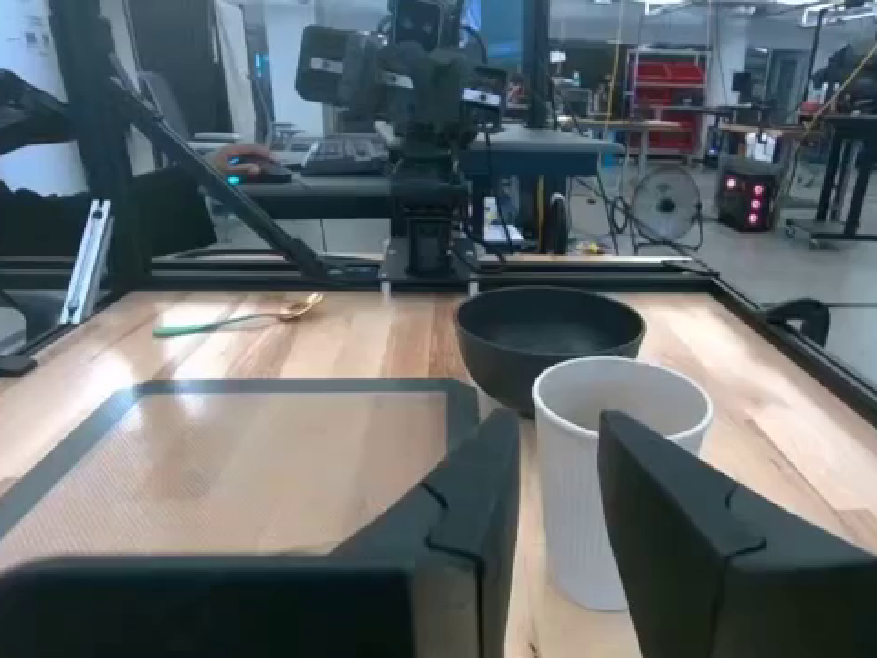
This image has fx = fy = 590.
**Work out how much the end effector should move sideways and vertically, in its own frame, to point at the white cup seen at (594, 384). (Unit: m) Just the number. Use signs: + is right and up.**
(0.038, -0.082)

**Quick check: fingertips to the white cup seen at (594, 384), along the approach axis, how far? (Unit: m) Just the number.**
0.190

